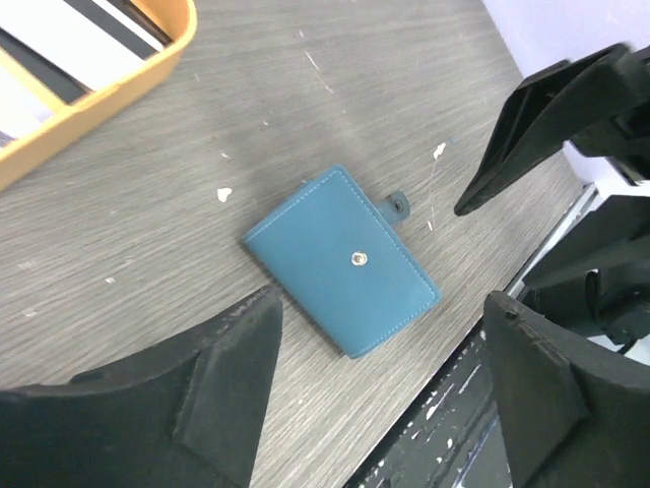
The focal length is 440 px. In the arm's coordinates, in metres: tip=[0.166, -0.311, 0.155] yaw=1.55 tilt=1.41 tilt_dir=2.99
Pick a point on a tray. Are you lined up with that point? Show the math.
Tray: at (111, 97)
Where the gripper would land if lowered straight down: (227, 368)
Error right in the picture ≈ -0.095 m
Error up in the picture ≈ 0.111 m
Picture right, in the arm's axes = (cos(yaw), sin(yaw)) = (cos(1.55), sin(1.55)) = (0.021, 1.000)
Picture up, in the arm's axes = (-sin(yaw), cos(yaw)) = (-1.000, 0.021)
Move = error right · picture right + error up · picture up = -0.095 · (0.021, 1.000) + 0.111 · (-1.000, 0.021) = (-0.113, -0.093) m
Target = tip + move = (0.166, -0.311) + (-0.113, -0.093) = (0.053, -0.404) m
Distance to move = √((-0.113)² + (-0.093)²) = 0.146 m
Lined up (within 0.02 m)? 0.146 ≥ 0.02, so no
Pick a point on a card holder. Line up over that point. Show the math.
Card holder: at (342, 260)
Where the gripper would land if lowered straight down: (227, 368)
Error right in the picture ≈ 0.038 m
Error up in the picture ≈ 0.059 m
Picture right, in the arm's axes = (cos(yaw), sin(yaw)) = (cos(1.55), sin(1.55)) = (0.021, 1.000)
Picture up, in the arm's axes = (-sin(yaw), cos(yaw)) = (-1.000, 0.021)
Move = error right · picture right + error up · picture up = 0.038 · (0.021, 1.000) + 0.059 · (-1.000, 0.021) = (-0.058, 0.039) m
Target = tip + move = (0.166, -0.311) + (-0.058, 0.039) = (0.108, -0.272) m
Distance to move = √((-0.058)² + 0.039²) = 0.070 m
Lined up to begin with (within 0.02 m)? 0.070 ≥ 0.02, so no
